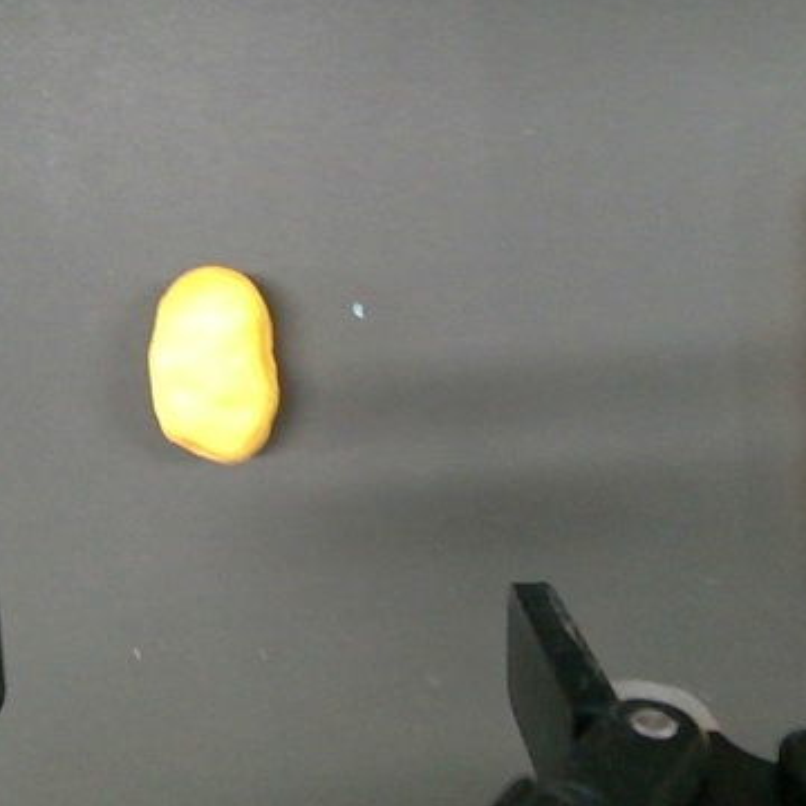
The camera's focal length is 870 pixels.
Suppose the robot wants the lumpy yellow-orange potato to leave its view as fast as possible. Should it rotate the camera right or left?
right

If the image is split into two equal columns numbered 0 and 1 from the right, which holds the lumpy yellow-orange potato, column 0 or column 1?
column 1

